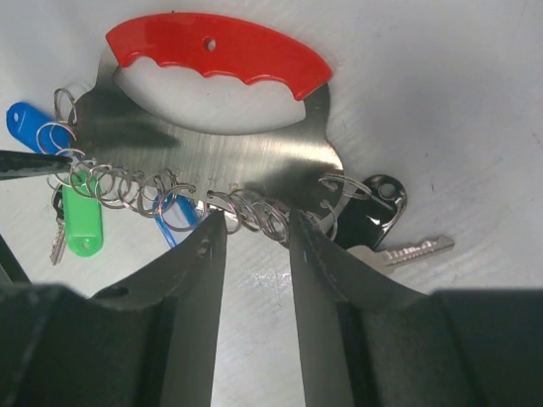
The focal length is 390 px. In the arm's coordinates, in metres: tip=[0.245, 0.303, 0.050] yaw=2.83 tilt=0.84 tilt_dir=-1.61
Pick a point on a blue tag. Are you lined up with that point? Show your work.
Blue tag: at (25, 119)
Going straight down, the gripper lands at: (278, 206)
Offset right in the image ≈ -0.151 m
Offset up in the image ≈ 0.044 m
Image right, in the arm's axes = (cos(yaw), sin(yaw)) = (cos(2.83), sin(2.83)) = (-0.952, 0.307)
Image up, in the arm's axes = (-sin(yaw), cos(yaw)) = (-0.307, -0.952)
Move = offset right × image right + offset up × image up = -0.151 × (-0.952, 0.307) + 0.044 × (-0.307, -0.952) = (0.130, -0.088) m
Goal = tip + move = (0.245, 0.303) + (0.130, -0.088) = (0.375, 0.215) m
Length of the move = √(0.130² + (-0.088)²) = 0.157 m
Lined up (within 0.02 m)? 0.157 ≥ 0.02, so no
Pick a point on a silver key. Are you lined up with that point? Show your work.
Silver key: at (388, 260)
Going straight down, the gripper lands at: (278, 206)
Offset right in the image ≈ 0.050 m
Offset up in the image ≈ -0.024 m
Image right, in the arm's axes = (cos(yaw), sin(yaw)) = (cos(2.83), sin(2.83)) = (-0.952, 0.307)
Image up, in the arm's axes = (-sin(yaw), cos(yaw)) = (-0.307, -0.952)
Move = offset right × image right + offset up × image up = 0.050 × (-0.952, 0.307) + (-0.024) × (-0.307, -0.952) = (-0.040, 0.038) m
Goal = tip + move = (0.245, 0.303) + (-0.040, 0.038) = (0.205, 0.341) m
Length of the move = √((-0.040)² + 0.038²) = 0.055 m
Lined up (within 0.02 m)? 0.055 ≥ 0.02, so no
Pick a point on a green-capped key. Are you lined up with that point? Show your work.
Green-capped key: at (82, 211)
Going straight down, the gripper lands at: (278, 206)
Offset right in the image ≈ -0.115 m
Offset up in the image ≈ -0.009 m
Image right, in the arm's axes = (cos(yaw), sin(yaw)) = (cos(2.83), sin(2.83)) = (-0.952, 0.307)
Image up, in the arm's axes = (-sin(yaw), cos(yaw)) = (-0.307, -0.952)
Move = offset right × image right + offset up × image up = -0.115 × (-0.952, 0.307) + (-0.009) × (-0.307, -0.952) = (0.112, -0.027) m
Goal = tip + move = (0.245, 0.303) + (0.112, -0.027) = (0.357, 0.276) m
Length of the move = √(0.112² + (-0.027)²) = 0.115 m
Lined up (within 0.02 m)? 0.115 ≥ 0.02, so no
